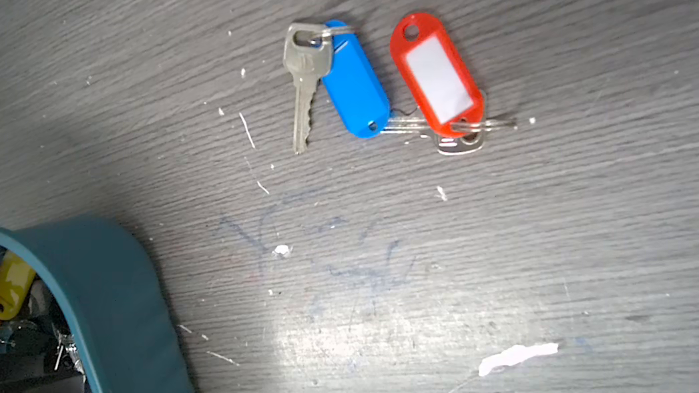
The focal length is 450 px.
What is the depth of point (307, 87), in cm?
20.1
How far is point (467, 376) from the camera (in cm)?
20.1
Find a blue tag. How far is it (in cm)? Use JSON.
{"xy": [347, 78], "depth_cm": 18.6}
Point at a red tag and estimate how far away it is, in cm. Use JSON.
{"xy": [434, 75], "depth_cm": 17.5}
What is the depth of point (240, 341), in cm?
24.5
